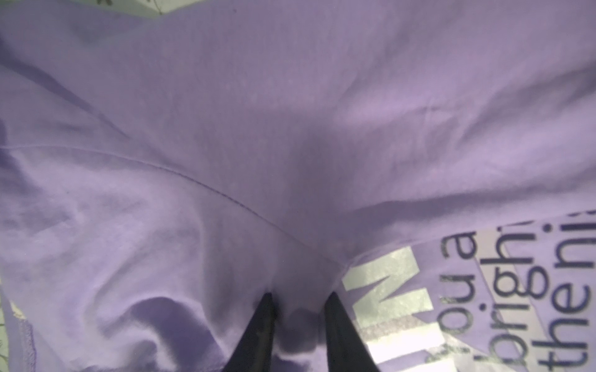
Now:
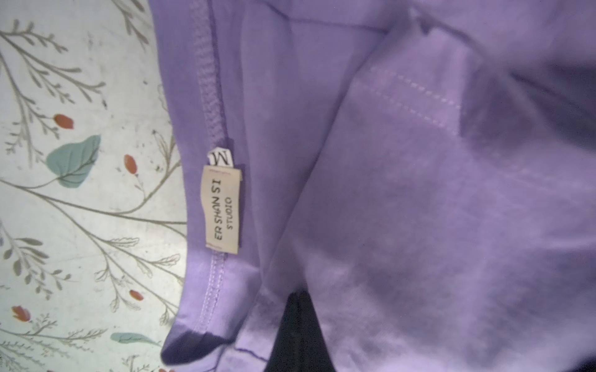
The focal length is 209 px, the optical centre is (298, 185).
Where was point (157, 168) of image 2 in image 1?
out of view
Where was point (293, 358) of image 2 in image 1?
on the gripper
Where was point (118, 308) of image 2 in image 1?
out of view
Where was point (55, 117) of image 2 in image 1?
out of view
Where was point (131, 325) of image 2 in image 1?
out of view
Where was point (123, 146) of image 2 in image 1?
out of view
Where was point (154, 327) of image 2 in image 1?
out of view
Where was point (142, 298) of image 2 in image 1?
out of view
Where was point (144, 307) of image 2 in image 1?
out of view
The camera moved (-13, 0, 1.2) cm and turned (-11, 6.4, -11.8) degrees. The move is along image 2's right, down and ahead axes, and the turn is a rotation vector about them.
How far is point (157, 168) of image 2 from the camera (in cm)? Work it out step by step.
In image 1: out of view, so can't triangulate
Depth ~ 9.4 cm
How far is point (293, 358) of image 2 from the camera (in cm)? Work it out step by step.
In image 1: it moves with the camera, so can't triangulate
Depth ~ 6.1 cm
